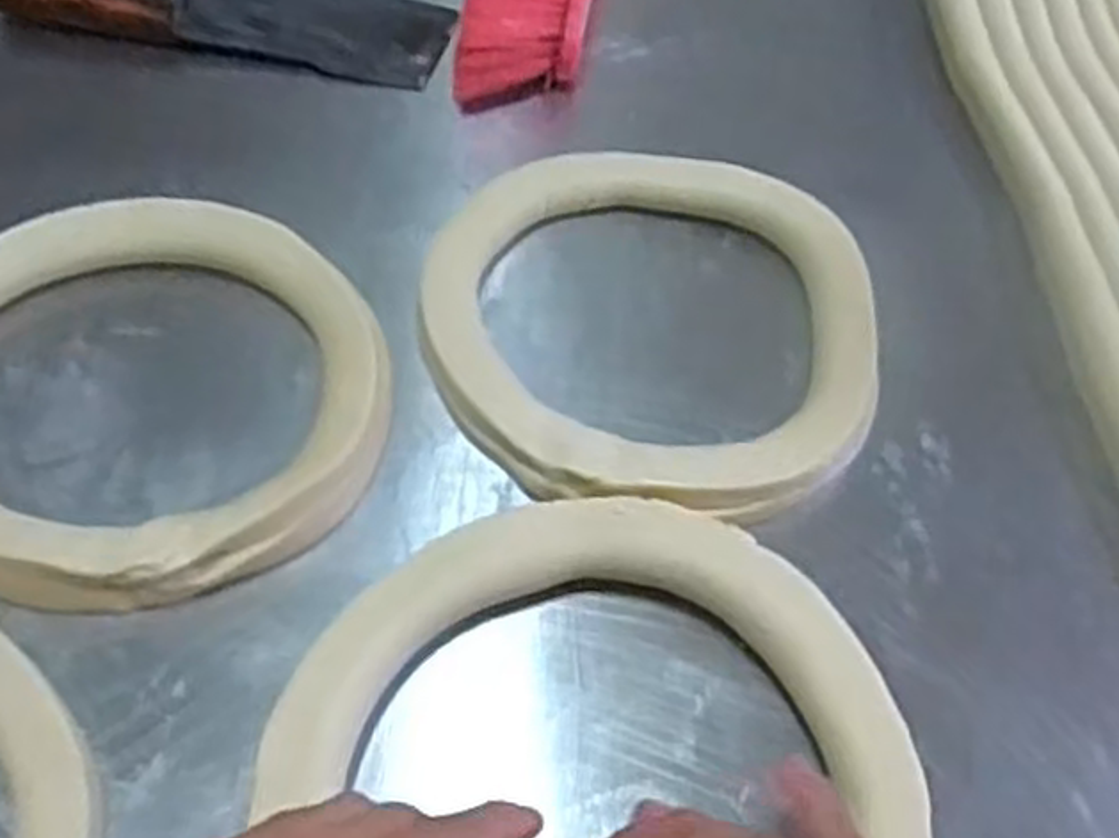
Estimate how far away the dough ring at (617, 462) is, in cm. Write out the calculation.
Edges: (420, 335), (877, 335)
Physical size ≈ 22.0 cm
Size in pixels = 877 − 420 = 457 px
Focal length ≈ 1220 px
Depth = focal length × physical size ÷ size in pixels = 1220 × 22.0 ÷ 457 = 58.7 cm
